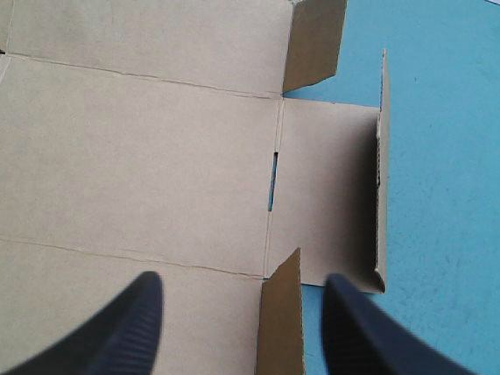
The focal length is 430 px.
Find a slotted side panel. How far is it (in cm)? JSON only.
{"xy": [322, 192], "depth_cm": 40.5}
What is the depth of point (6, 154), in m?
0.392
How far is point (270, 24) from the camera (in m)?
0.464
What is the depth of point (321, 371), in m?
0.354
